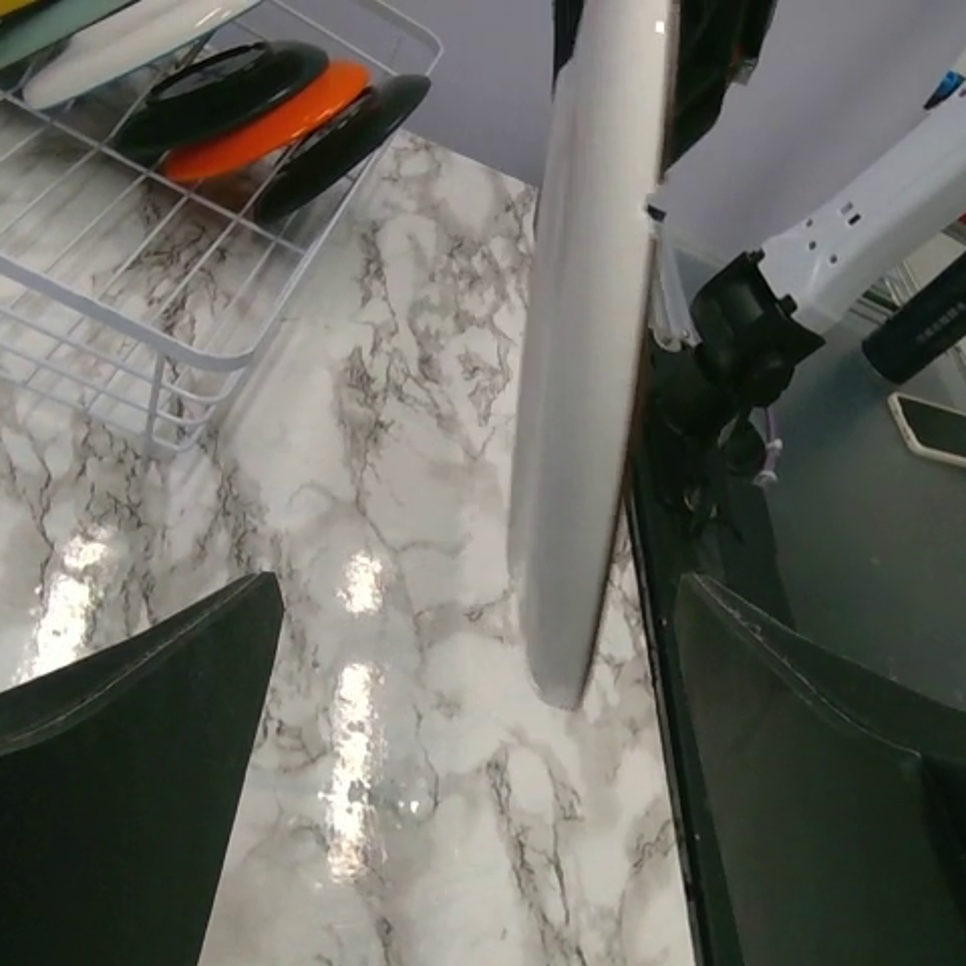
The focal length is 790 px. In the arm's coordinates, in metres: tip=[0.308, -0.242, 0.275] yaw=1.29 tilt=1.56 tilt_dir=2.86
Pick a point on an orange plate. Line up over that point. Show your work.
Orange plate: pixel (218, 155)
Spot straight below the gripper: (230, 884)
Error right in the image ≈ -0.106 m
Error up in the image ≈ 0.375 m
Image right, in the arm's axes = (cos(yaw), sin(yaw)) = (cos(1.29), sin(1.29)) = (0.277, 0.961)
Image up, in the arm's axes = (-sin(yaw), cos(yaw)) = (-0.961, 0.277)
Move = error right · image right + error up · image up = -0.106 · (0.277, 0.961) + 0.375 · (-0.961, 0.277) = (-0.390, 0.002) m
Goal = tip + move = (0.308, -0.242) + (-0.390, 0.002) = (-0.082, -0.240) m
Length of the move = √((-0.390)² + 0.002²) = 0.390 m
Lined up before the move (within 0.02 m)? 0.390 ≥ 0.02, so no
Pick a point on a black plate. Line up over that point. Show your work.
Black plate: pixel (335, 149)
Spot straight below the gripper: (230, 884)
Error right in the image ≈ -0.043 m, after correcting for the viewing angle (in raw pixels, the point is right of the landing spot)
Error up in the image ≈ 0.384 m
Image right, in the arm's axes = (cos(yaw), sin(yaw)) = (cos(1.29), sin(1.29)) = (0.277, 0.961)
Image up, in the arm's axes = (-sin(yaw), cos(yaw)) = (-0.961, 0.277)
Move = error right · image right + error up · image up = -0.043 · (0.277, 0.961) + 0.384 · (-0.961, 0.277) = (-0.381, 0.065) m
Goal = tip + move = (0.308, -0.242) + (-0.381, 0.065) = (-0.073, -0.177) m
Length of the move = √((-0.381)² + 0.065²) = 0.387 m
Lined up before the move (within 0.02 m)? 0.387 ≥ 0.02, so no
